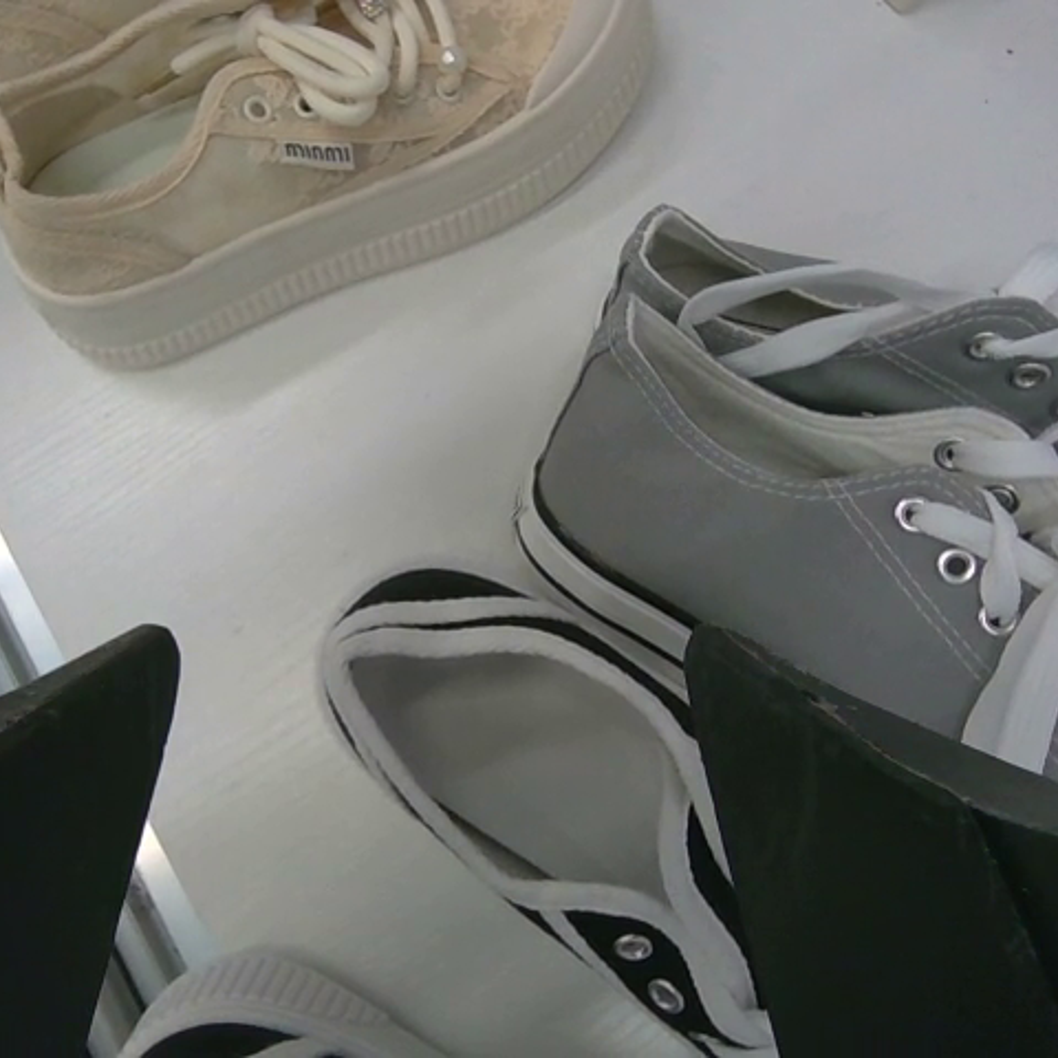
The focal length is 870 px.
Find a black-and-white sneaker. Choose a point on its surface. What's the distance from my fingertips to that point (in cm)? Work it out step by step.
Where the fingertips would meet: at (427, 653), depth ~ 14.9 cm
Black-and-white sneaker: at (492, 774), depth ~ 27.6 cm
Forward = object depth - fingertip depth = 27.6 - 14.9 = 12.7 cm
Right of the fingertips ~ 1.8 cm
Down from the fingertips ~ 5.6 cm
Total distance = sqrt(forward**2 + right**2 + down**2) = sqrt(12.7**2 + 1.8**2 + 5.6**2) = 14.0 cm
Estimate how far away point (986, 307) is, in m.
0.211
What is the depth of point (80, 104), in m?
0.275
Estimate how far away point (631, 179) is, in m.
0.326
